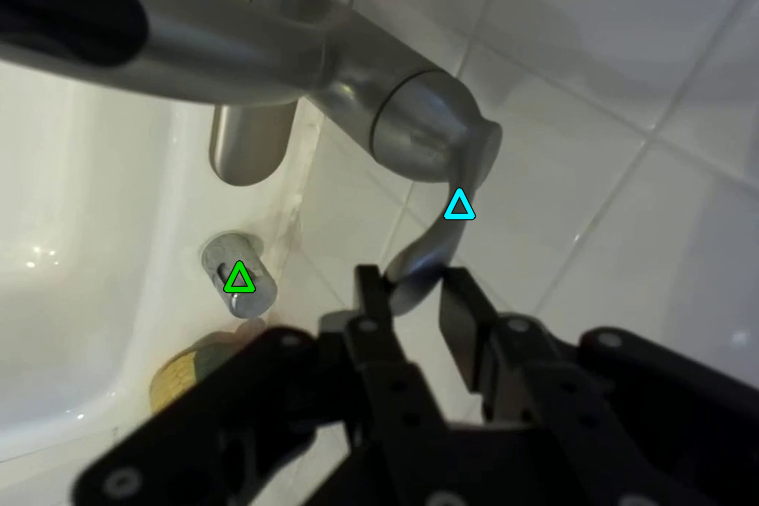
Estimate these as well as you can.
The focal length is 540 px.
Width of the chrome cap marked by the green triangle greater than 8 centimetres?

No

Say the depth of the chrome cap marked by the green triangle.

Around 42.7 centimetres

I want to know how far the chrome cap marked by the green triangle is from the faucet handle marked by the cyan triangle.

Around 26.3 centimetres

